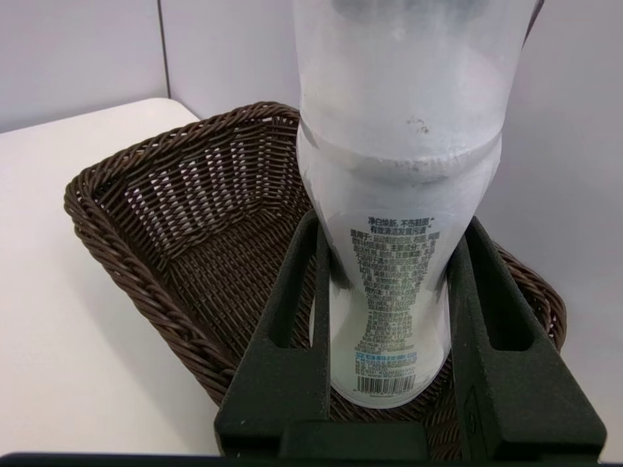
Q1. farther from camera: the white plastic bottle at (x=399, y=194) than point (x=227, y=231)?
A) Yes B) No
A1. B

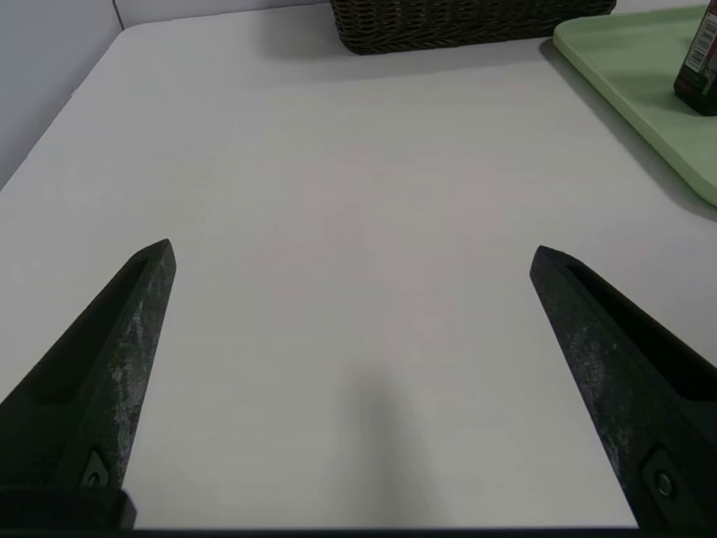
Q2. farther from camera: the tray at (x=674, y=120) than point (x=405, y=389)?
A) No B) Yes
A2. B

